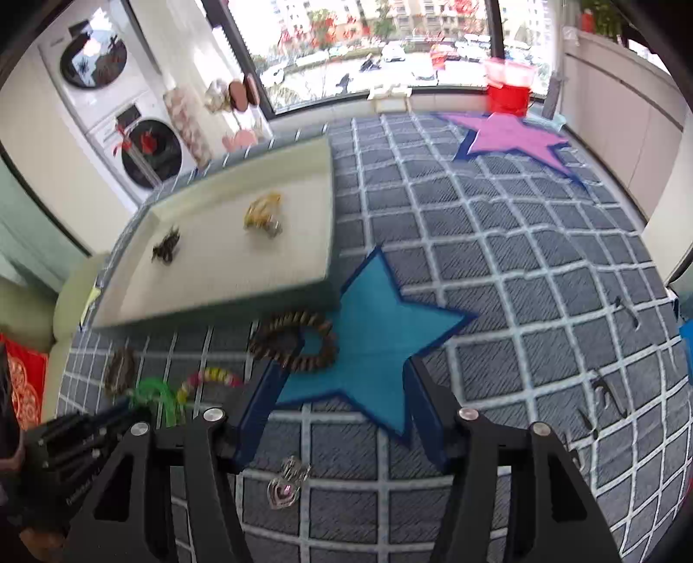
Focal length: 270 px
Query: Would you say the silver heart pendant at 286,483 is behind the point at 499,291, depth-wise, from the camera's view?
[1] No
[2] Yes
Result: 1
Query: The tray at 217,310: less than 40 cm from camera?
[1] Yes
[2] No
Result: 1
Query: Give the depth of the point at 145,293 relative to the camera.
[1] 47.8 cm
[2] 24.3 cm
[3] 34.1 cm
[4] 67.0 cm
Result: 2
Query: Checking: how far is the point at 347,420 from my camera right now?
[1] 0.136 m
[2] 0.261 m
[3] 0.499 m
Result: 1
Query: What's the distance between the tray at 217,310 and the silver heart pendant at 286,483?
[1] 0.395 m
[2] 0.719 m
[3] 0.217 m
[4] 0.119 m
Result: 4
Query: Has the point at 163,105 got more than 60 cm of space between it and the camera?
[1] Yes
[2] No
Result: 1
